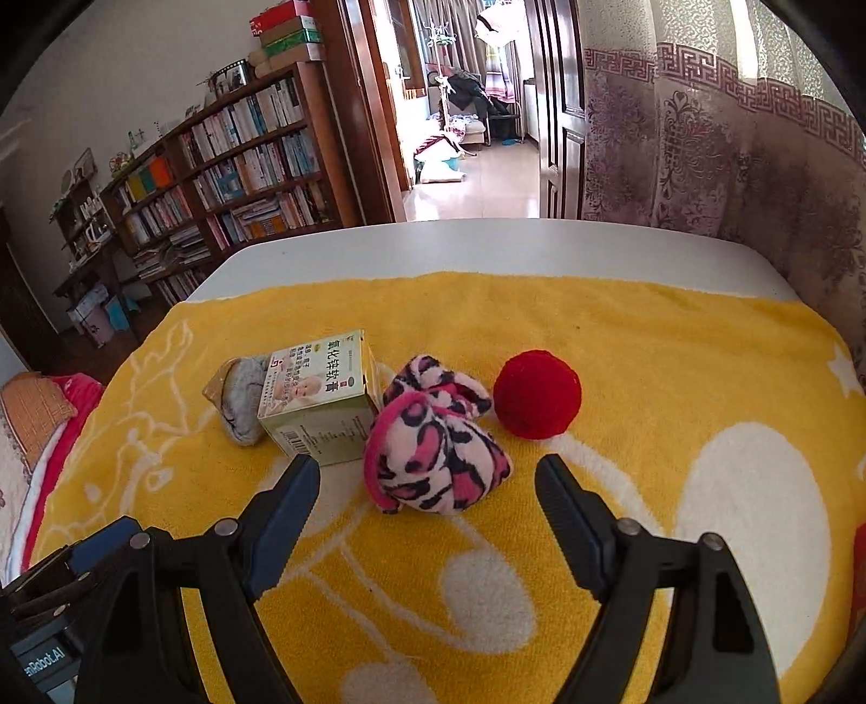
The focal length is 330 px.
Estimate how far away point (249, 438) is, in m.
0.155
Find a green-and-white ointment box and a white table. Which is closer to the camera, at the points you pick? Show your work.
Green-and-white ointment box: at (320, 398), depth: about 13.0 cm
White table: at (487, 244), depth: about 30.0 cm
Comparison: 13.0 < 30.0
Closer to the camera: green-and-white ointment box
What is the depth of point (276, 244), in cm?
41.7
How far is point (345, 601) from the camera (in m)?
0.110
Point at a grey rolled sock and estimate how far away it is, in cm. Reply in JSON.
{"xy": [244, 398], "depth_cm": 15.4}
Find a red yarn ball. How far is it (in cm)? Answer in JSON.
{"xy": [537, 393], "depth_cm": 13.6}
